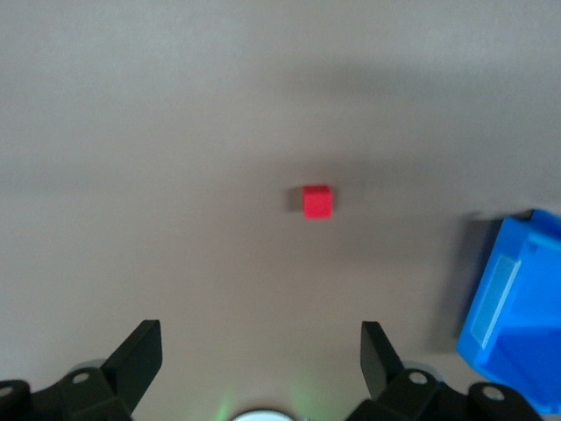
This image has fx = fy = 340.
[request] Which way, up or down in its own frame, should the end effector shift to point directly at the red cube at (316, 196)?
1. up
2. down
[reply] 1.
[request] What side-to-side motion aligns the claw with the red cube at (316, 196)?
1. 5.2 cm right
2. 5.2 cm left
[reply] 1.
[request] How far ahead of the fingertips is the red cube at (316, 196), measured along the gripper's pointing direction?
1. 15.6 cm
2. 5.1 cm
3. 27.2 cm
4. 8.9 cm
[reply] 3.
